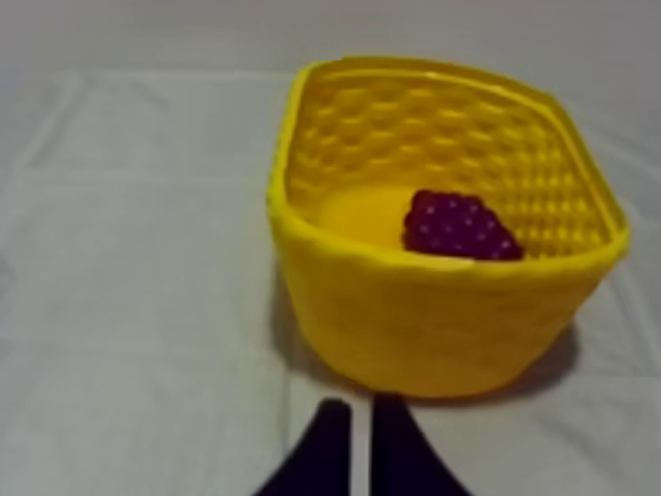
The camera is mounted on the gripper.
How far does the yellow basket at (442, 314) lie from the point of view of this shot (cm)?
Somewhere near 27.8 cm.
Can you see whether pixel (51, 220) or pixel (168, 438) is farther from the camera?
It's pixel (51, 220).
Tell me the distance between the camera and pixel (154, 42). Report lengths in cm.
Depth: 62.6 cm.
How far into the scene is pixel (153, 113), counting from the camera (cm)?
The depth is 56.1 cm.
Camera-to-pixel (462, 396) range (cm)?
Looks like 34.2 cm.
I want to know how far pixel (487, 394) is from the camera. Report lengths in cm.
34.5 cm or so.
how far away is pixel (82, 22) from the camera in this shot
Report lengths in cm.
Depth: 61.4 cm.
How much distance lies between the yellow basket at (442, 314) and pixel (82, 22), point to point (cm)?
~52.5 cm
